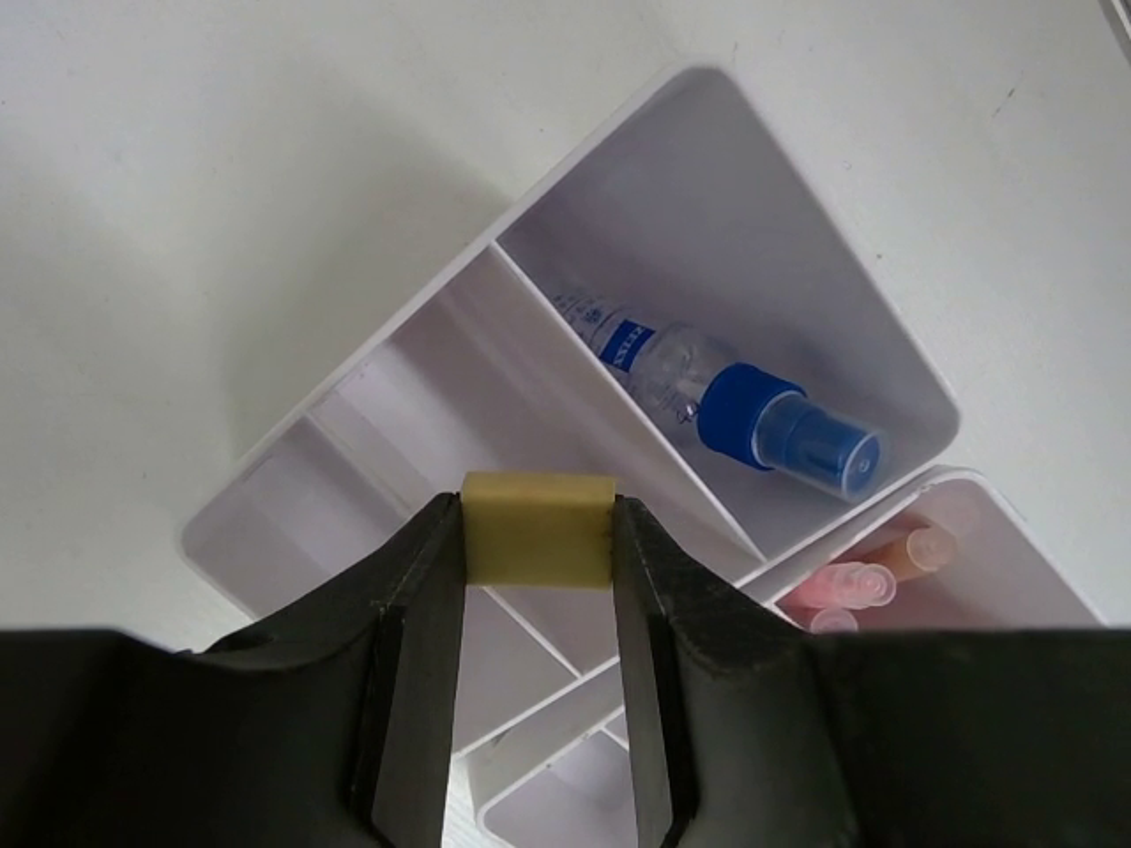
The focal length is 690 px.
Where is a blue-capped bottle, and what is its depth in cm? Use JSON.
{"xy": [704, 396], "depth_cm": 16.9}
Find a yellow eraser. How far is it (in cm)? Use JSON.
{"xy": [536, 529], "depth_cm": 14.3}
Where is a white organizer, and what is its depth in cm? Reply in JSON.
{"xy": [681, 211], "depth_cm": 15.4}
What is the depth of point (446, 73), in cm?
23.3
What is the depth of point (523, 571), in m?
0.15
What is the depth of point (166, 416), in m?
0.22
